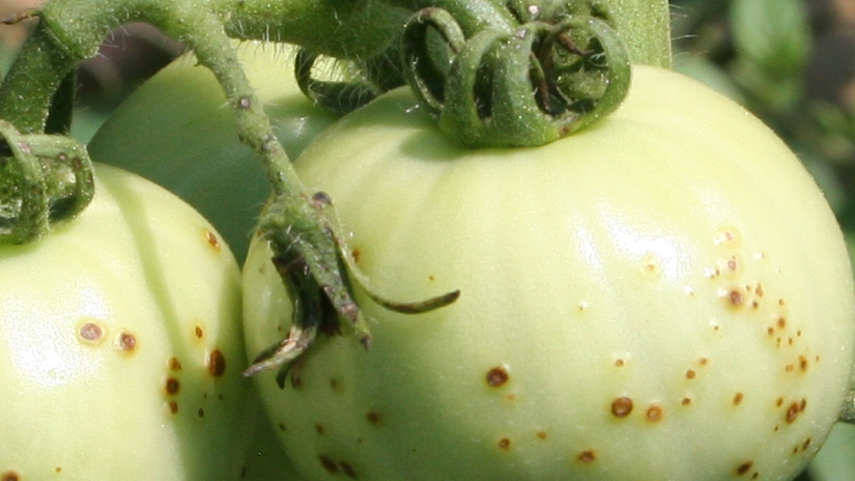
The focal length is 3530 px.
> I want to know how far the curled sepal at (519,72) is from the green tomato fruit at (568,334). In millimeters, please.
27 mm
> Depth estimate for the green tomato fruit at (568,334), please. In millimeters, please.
348 mm
